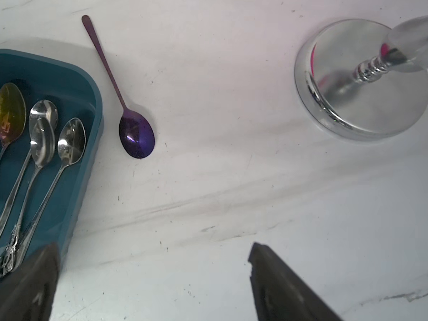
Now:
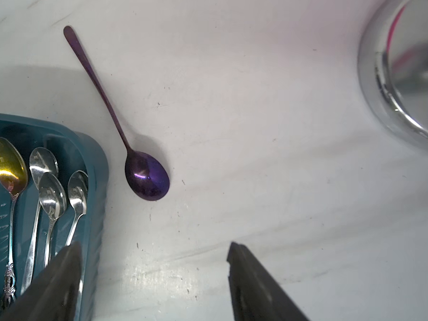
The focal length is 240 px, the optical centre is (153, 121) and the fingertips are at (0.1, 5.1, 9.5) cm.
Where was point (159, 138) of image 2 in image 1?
[149, 108]
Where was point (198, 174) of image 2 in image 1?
[179, 139]
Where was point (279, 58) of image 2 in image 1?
[243, 62]
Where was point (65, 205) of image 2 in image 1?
[53, 153]
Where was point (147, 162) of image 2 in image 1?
[138, 125]
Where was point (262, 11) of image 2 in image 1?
[232, 31]
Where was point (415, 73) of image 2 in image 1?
[331, 90]
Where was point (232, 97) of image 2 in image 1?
[209, 84]
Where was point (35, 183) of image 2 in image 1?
[30, 133]
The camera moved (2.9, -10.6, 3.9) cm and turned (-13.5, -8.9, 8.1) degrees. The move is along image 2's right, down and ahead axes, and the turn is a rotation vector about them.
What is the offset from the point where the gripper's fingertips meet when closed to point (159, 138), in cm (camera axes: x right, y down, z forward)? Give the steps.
Same point in image 1: (149, 108)
Lens distortion: small
With the camera's turn undone = (149, 108) rotated by (13.5, 8.9, -8.1) degrees = (181, 47)
Disparity in y = 47 - 138 = -91 px
Pixels from centre = 47 - 121 = -74 px
Depth = (focal length * move down - pixels from centre * move ahead) / disparity = (240 * (-10.6) - (-74) * 3.9) / (-91) = (-2544 - (-288.6)) / (-91) = -2255.4 / (-91) = 24.8 cm
Right of the camera = (x - centre x) * depth / focal length = (159 - 153) * 24.8 / 240 = 0.6 cm
Down from the camera = (y - centre y) * depth / focal length = (138 - 121) * 24.8 / 240 = 1.8 cm
From the fingertips = (right, down, depth) - fingertips = (0.6, 1.8, 24.8) - (0.1, 5.1, 9.5) = (0.5, -3.3, 15.3) cm
Is that point where the fingertips would close? no
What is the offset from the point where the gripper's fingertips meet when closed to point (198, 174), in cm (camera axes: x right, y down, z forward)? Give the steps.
Same point in image 1: (179, 139)
Lens distortion: small
With the camera's turn undone = (179, 139) rotated by (13.5, 8.9, -8.1) degrees = (217, 75)
Disparity in y = 75 - 174 = -99 px
Pixels from centre = 75 - 121 = -46 px
Depth = (focal length * move down - pixels from centre * move ahead) / disparity = (240 * (-10.6) - (-46) * 3.9) / (-99) = (-2544 - (-179.4)) / (-99) = -2364.6 / (-99) = 23.9 cm
Right of the camera ~ 4.5 cm
Down from the camera ~ 4.9 cm
From the fingertips = (right, down, depth) - fingertips = (4.5, 4.9, 23.9) - (0.1, 5.1, 9.5) = (4.4, -0.2, 14.4) cm
Is that point where the fingertips would close? no
